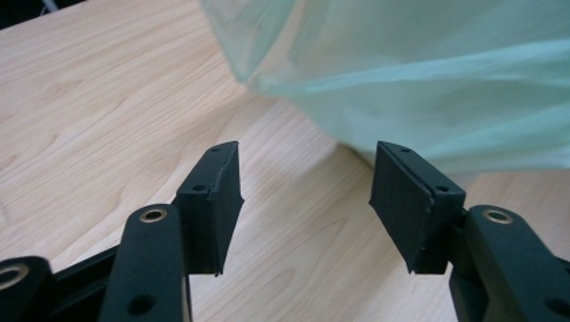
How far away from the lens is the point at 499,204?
20.1 centimetres

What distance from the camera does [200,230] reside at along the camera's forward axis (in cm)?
7.9

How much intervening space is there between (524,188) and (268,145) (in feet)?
0.63

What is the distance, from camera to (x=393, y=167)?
9.6cm

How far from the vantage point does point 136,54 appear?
0.33 meters

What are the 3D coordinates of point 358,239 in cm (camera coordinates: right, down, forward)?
(4.7, 5.1, 19.0)

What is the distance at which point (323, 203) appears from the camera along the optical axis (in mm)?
207

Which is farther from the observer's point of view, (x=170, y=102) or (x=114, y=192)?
(x=170, y=102)

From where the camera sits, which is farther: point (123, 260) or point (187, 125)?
point (187, 125)

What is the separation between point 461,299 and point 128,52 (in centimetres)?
37.6

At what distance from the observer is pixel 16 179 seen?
227mm

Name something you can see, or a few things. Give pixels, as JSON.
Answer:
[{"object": "bag", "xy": [418, 74]}]

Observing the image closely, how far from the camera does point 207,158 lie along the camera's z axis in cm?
9.7

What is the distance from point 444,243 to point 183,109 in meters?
0.25

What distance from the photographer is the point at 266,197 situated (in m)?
0.21

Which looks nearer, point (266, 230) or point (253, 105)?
point (266, 230)

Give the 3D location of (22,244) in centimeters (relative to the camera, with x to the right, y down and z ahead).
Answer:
(-17.6, 5.6, 19.4)

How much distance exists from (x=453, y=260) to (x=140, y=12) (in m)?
0.45
